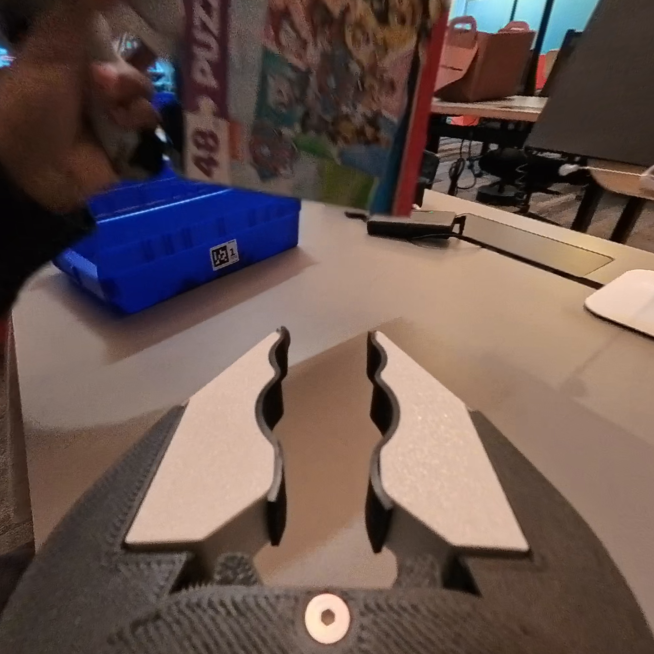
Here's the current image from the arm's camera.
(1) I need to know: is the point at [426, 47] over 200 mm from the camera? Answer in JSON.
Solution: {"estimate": true}
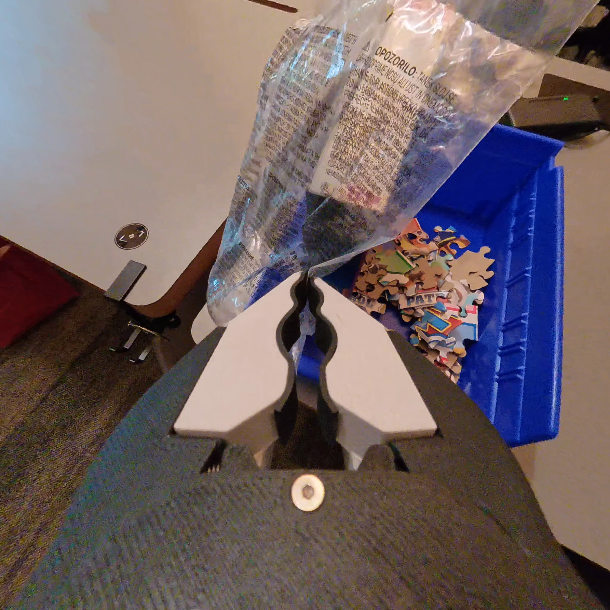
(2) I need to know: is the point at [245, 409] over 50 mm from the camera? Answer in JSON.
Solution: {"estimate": true}
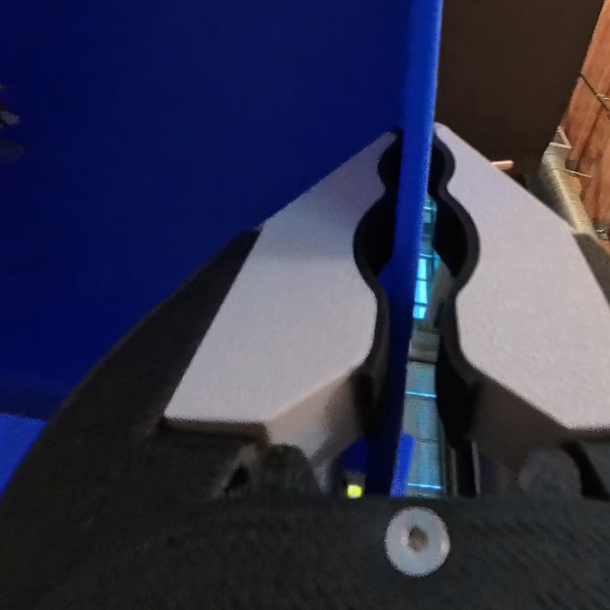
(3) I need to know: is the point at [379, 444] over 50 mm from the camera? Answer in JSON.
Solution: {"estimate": true}
